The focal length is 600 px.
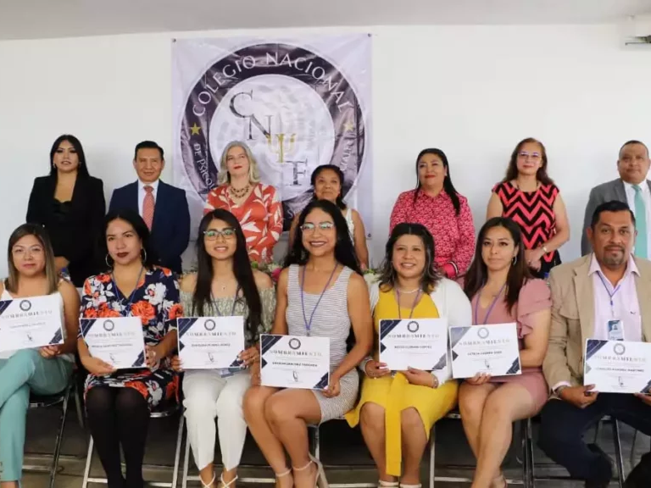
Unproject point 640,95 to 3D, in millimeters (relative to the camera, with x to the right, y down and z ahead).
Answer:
(2296, -1085, 4433)

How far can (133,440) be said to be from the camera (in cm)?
266

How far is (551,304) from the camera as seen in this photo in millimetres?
2854

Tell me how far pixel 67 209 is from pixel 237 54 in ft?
5.53

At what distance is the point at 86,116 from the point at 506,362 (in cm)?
371

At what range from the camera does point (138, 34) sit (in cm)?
466

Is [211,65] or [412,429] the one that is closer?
[412,429]

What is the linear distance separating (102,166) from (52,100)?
65 cm

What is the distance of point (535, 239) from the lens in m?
3.87

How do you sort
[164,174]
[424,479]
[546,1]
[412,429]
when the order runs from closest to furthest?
[412,429]
[424,479]
[546,1]
[164,174]

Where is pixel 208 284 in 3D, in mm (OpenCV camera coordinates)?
(-572, 196, 2938)

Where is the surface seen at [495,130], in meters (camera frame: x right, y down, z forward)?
(1.27, -0.85, 4.52)

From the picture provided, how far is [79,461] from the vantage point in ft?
11.1

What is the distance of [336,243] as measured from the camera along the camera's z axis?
2989mm

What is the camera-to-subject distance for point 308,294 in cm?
291

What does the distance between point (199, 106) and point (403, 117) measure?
1.55 metres

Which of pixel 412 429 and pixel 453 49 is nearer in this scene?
pixel 412 429

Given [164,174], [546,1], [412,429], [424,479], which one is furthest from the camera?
[164,174]

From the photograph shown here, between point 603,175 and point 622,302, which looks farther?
point 603,175

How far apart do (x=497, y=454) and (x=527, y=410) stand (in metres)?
0.27

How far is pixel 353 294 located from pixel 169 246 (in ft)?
5.43

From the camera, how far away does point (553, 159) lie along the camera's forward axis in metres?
4.53

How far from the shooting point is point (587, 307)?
279 centimetres
